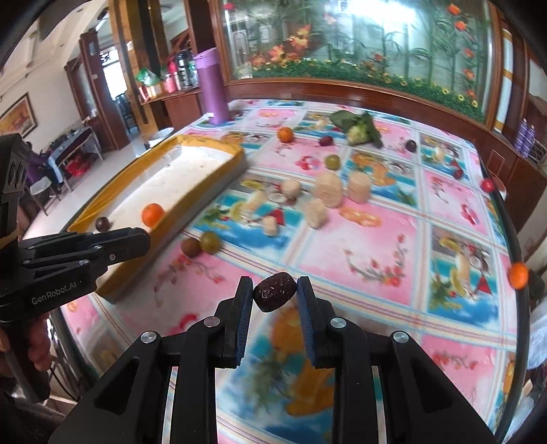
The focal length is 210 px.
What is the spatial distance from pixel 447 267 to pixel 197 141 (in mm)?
440

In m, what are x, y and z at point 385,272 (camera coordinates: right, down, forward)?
(0.116, 0.045, 0.189)

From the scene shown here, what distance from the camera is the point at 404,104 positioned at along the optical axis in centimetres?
83.5

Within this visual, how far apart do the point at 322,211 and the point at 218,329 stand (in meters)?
0.18

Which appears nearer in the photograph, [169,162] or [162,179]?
[162,179]

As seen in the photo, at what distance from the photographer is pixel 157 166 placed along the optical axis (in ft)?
1.18

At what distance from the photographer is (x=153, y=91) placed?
4.628 feet

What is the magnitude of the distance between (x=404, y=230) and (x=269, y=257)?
166mm

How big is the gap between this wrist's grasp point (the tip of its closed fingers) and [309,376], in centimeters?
8.6

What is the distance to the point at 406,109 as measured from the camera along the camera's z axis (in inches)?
33.44

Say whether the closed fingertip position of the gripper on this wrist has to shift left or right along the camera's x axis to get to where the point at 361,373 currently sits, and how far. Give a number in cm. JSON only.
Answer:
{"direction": "right", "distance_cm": 2.5}

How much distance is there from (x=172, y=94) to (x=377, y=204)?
1.79m

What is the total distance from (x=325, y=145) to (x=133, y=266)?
0.36 meters

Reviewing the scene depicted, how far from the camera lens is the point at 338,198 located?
0.24 meters

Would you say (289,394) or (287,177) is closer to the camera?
(289,394)

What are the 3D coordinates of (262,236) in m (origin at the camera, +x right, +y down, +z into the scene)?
(-0.011, 0.010, 0.237)

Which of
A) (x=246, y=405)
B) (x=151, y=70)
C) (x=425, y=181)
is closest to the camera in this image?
(x=246, y=405)

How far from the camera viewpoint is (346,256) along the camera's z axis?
0.21 meters

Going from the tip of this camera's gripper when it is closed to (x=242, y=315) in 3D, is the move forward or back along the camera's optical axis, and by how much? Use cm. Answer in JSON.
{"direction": "back", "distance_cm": 4.6}

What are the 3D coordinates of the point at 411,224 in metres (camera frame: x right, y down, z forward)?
(0.177, -0.005, 0.224)

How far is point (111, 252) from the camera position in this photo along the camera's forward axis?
121 mm

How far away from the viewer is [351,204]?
25.6cm

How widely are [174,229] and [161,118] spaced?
7.173 feet

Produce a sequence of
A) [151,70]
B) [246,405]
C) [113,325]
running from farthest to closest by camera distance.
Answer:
[151,70] > [113,325] > [246,405]

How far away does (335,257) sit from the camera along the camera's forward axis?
0.21m

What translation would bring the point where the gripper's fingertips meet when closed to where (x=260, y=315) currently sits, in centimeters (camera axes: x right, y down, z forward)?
(-1.1, 4.1, 4.7)

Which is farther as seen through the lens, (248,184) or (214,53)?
(214,53)
